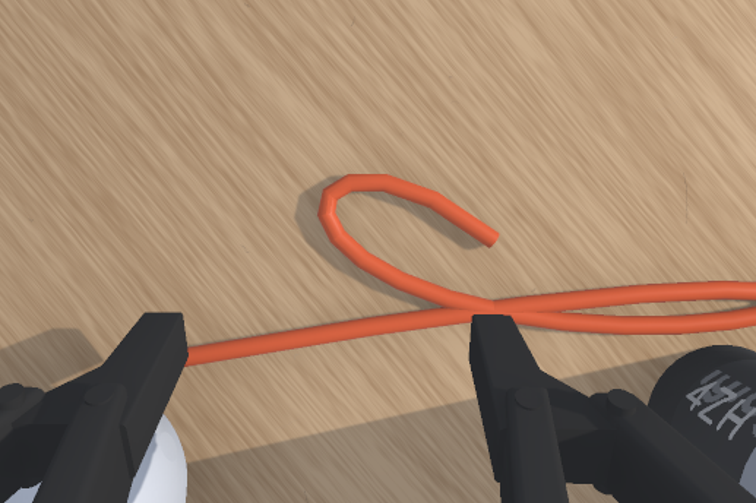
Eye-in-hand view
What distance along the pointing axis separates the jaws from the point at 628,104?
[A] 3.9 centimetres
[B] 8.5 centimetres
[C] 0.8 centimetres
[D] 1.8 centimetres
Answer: [B]
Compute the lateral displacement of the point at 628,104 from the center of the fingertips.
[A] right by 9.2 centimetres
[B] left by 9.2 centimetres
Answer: [A]
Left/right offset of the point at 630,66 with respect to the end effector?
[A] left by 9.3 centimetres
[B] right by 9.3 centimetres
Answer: [B]
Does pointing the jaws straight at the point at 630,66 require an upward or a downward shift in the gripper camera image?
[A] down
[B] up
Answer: [B]
